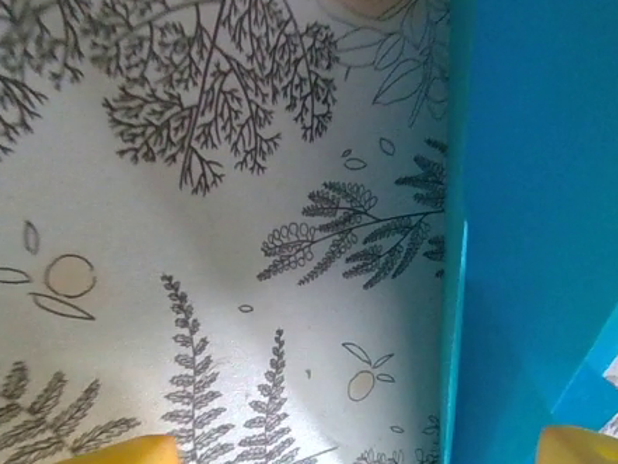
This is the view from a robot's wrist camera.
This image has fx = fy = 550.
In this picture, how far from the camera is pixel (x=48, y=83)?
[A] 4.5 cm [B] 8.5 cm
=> [B]
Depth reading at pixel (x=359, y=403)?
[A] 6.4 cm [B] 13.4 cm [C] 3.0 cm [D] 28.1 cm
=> [B]
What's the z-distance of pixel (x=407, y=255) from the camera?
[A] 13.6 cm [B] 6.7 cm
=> [A]
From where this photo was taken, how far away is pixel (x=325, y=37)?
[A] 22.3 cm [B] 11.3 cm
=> [B]
